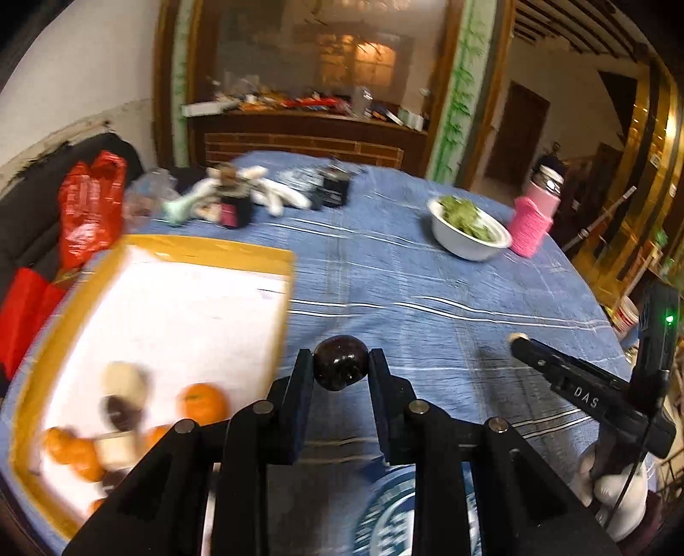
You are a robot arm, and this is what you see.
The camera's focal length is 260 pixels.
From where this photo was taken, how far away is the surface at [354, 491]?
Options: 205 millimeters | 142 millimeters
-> 142 millimeters
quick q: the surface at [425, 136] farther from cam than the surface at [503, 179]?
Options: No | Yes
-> No
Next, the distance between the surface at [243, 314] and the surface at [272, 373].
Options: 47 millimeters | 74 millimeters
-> 74 millimeters
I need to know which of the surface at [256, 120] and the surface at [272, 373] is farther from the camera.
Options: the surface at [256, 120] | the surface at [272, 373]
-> the surface at [256, 120]
